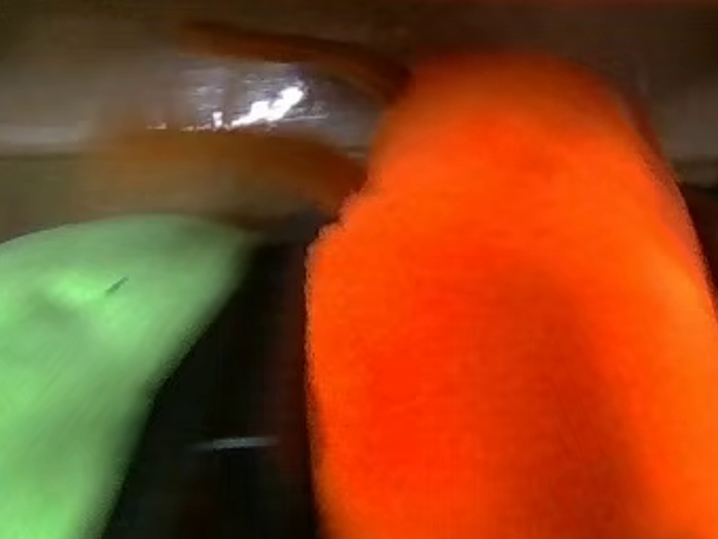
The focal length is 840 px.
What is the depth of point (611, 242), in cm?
7.9
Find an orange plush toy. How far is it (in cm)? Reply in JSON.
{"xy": [531, 428], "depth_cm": 6.9}
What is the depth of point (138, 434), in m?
0.069
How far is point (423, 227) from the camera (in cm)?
8.1
